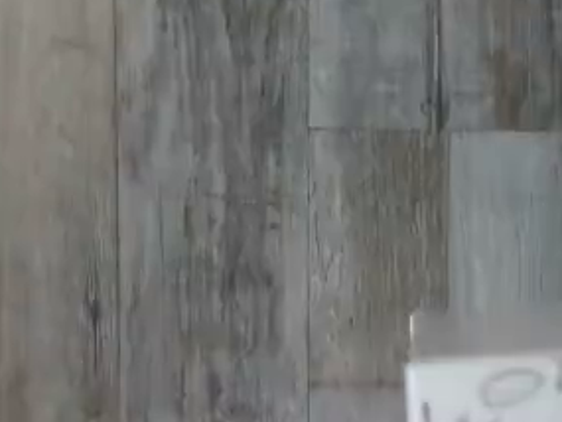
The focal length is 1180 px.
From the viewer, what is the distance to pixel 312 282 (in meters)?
0.449

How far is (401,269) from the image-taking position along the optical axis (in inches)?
17.51

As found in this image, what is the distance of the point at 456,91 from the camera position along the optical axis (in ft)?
1.449

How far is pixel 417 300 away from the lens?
444mm

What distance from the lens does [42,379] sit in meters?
0.462

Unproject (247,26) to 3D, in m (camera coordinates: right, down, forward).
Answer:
(-0.012, -0.068, 0.450)

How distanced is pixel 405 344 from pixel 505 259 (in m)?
0.050

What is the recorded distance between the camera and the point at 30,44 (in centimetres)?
46.1

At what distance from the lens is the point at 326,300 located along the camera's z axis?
17.64 inches

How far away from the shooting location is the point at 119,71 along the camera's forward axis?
0.457 metres

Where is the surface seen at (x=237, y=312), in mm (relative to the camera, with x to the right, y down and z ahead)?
(-17, 38, 452)

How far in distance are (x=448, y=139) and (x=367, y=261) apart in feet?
0.180

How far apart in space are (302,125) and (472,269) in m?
0.083

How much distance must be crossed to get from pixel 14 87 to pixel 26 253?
0.062m

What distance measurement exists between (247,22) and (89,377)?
0.146 metres

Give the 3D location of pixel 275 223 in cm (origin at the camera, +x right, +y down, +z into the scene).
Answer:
(-0.2, 0.5, 45.0)

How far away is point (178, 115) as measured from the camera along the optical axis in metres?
0.454
